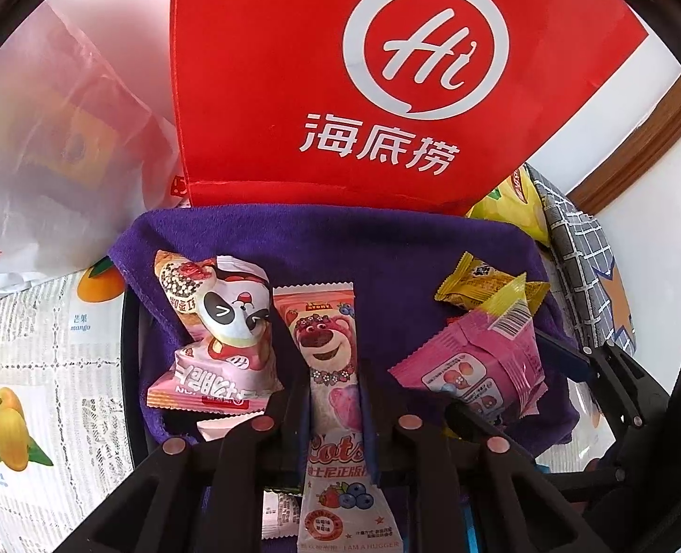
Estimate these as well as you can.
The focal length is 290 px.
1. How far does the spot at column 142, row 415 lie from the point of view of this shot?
Around 10.7 centimeters
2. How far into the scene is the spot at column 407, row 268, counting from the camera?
Around 22.4 centimeters
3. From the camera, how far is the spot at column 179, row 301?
Around 11.3 centimeters
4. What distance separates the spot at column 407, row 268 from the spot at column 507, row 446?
Around 17.2 centimeters
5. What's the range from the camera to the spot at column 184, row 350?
Around 12.2 centimeters
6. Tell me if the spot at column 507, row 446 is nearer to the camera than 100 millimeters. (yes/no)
Yes
